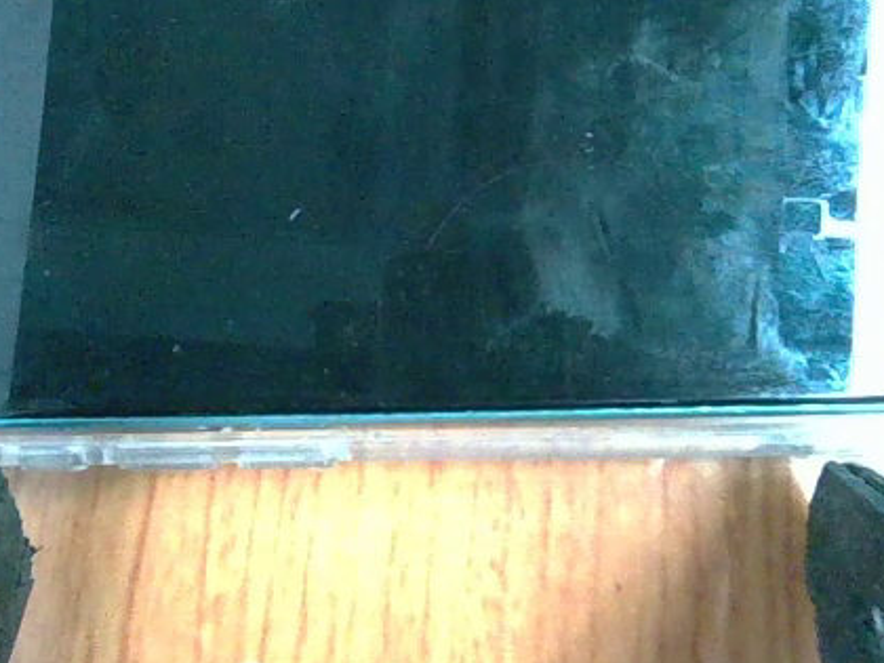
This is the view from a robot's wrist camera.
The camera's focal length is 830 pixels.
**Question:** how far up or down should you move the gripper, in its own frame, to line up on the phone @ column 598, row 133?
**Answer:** Up: 4.0 centimetres.

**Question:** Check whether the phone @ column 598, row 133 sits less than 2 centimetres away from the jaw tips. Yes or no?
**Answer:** No.

